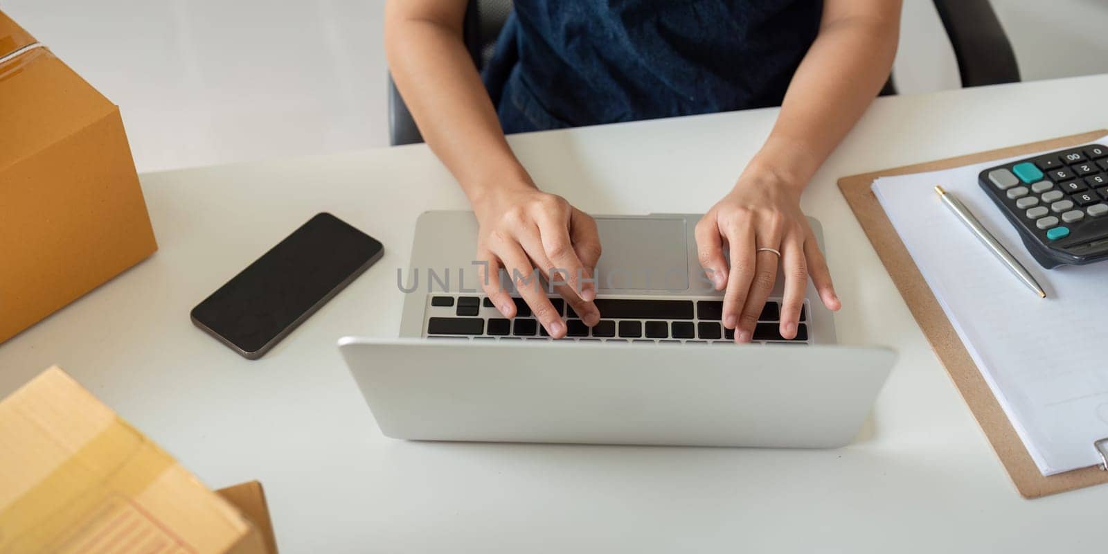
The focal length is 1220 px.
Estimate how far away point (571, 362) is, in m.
0.72
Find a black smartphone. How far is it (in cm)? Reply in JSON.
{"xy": [287, 286], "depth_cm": 88.1}
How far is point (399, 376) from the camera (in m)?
0.75
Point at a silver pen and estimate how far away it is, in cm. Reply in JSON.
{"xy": [989, 241], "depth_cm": 88.9}
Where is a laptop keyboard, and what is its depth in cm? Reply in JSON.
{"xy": [609, 327], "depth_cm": 82.3}
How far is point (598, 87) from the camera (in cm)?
109.6
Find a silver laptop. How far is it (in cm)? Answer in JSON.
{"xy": [609, 358], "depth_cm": 72.1}
